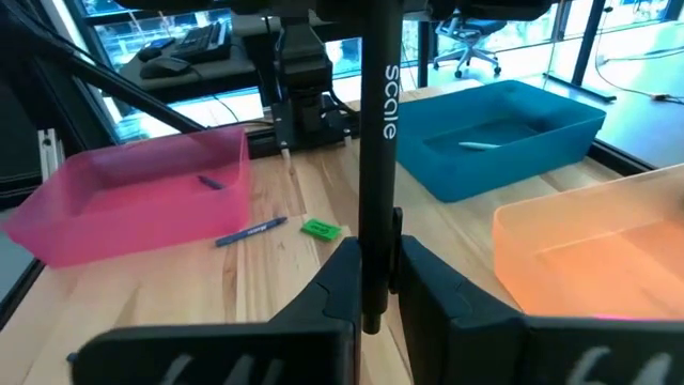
I wonder if the spot at (558, 191) is further away from the camera than the slim black pen seen at (376, 127). (yes/no)

yes

Next, the distance between the spot at (186, 239) and the slim black pen seen at (376, 127). [metres] Roughly is fine.

0.39

For this image, determine the depth of the spot at (186, 239). [metres] Roughly is fine.

0.42

Could you estimate how far the spot at (211, 98) is from the camera, in metres? Roughly is fine.

0.91

What distance is the spot at (653, 164) from the camera at, in metres? Roughly is fine.

0.42

How far is the spot at (601, 93) from where the picture was taken, in metres? Roughly is fine.

2.87

